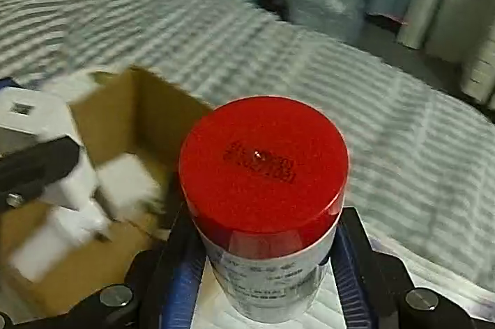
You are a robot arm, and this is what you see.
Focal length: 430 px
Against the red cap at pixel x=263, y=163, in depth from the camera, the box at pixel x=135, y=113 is farther.
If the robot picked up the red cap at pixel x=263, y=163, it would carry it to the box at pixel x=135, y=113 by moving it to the left in the frame.
